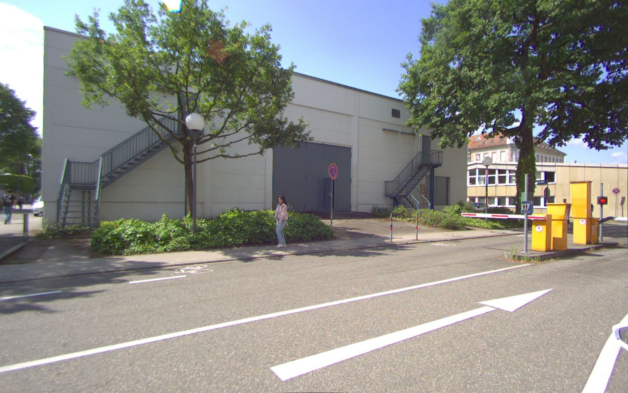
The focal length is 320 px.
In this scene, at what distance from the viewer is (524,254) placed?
8.23 meters

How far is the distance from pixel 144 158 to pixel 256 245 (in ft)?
27.2

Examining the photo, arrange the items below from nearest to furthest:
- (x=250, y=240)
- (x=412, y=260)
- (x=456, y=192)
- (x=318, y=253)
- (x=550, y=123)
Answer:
(x=412, y=260) → (x=318, y=253) → (x=250, y=240) → (x=550, y=123) → (x=456, y=192)

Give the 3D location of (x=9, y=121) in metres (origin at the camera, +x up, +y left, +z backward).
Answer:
(7.80, 31.97, -33.60)

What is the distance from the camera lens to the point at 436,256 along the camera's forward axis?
340 inches

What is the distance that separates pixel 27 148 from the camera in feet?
113

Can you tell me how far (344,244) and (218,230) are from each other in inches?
161

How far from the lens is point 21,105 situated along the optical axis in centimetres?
3457

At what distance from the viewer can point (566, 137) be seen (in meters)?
22.8

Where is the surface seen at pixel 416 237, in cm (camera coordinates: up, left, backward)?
(-146, -395, -1265)

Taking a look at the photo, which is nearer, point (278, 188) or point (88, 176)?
point (88, 176)

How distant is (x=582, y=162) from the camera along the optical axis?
3171 centimetres

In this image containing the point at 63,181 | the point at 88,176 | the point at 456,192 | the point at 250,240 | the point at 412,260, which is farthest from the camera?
the point at 456,192

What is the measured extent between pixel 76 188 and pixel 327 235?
10.7 m

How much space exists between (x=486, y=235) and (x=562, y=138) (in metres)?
13.9

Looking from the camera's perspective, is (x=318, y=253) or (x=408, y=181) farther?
(x=408, y=181)

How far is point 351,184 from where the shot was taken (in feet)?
71.2

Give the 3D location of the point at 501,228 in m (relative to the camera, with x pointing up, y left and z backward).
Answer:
(-1.49, -9.74, -16.93)

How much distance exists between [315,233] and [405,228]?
5.45 metres

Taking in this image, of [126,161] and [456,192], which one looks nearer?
[126,161]

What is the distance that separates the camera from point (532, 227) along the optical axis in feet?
30.4

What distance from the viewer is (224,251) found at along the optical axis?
892cm

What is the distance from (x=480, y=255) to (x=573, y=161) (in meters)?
32.2
